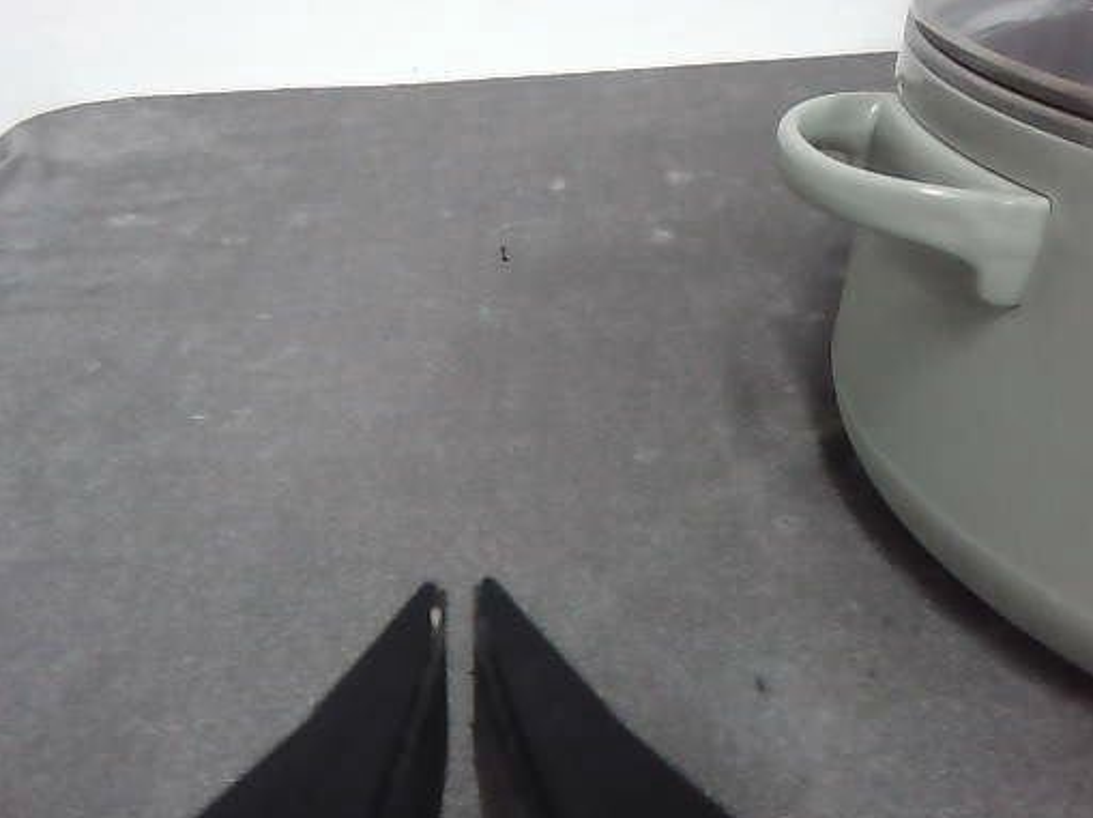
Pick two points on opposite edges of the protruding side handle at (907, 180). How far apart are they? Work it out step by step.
Real span ~ 6.9 cm
Edges: (788, 113), (1037, 253)
Apparent span = sqrt((1037 - 788)**2 + (253 - 113)**2) = 286 px
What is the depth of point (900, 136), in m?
0.241
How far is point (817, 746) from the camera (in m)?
0.239
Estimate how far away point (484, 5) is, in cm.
70.1
